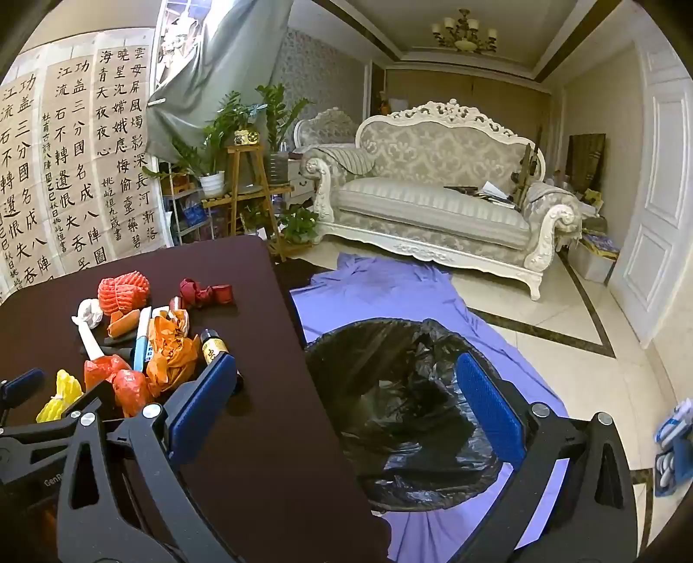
What distance separates the spot at pixel (x=160, y=126) from the camera? Use a full sentence.
Answer:
From the lens, the spot at pixel (x=160, y=126) is about 0.91 m away.
What distance separates the spot at pixel (x=504, y=103) from the camera? Use a full sentence.
Answer:
From the lens, the spot at pixel (x=504, y=103) is about 3.48 m away.
What distance separates the spot at pixel (x=172, y=154) from the camera? Use a full sentence.
Answer:
From the lens, the spot at pixel (x=172, y=154) is about 1.06 m away.
